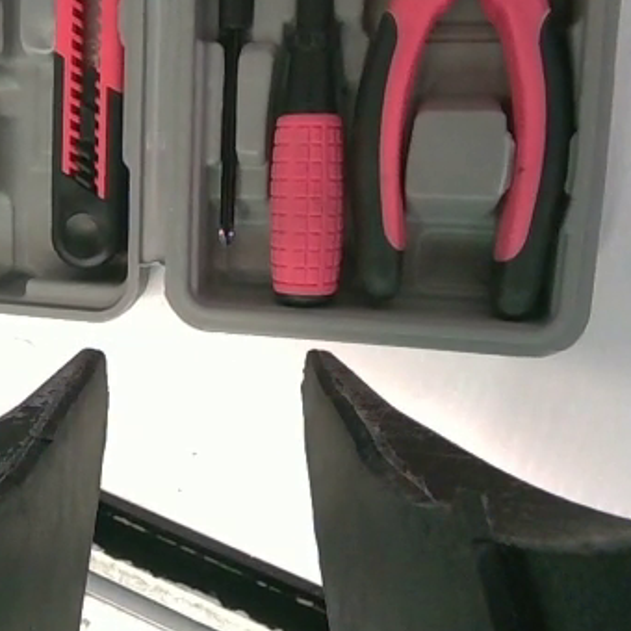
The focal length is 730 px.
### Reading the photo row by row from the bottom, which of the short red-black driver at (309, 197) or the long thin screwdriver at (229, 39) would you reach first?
the short red-black driver

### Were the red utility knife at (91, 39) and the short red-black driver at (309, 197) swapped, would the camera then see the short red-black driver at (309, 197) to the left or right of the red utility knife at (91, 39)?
left

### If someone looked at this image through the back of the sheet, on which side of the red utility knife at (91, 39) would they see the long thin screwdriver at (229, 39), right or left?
left

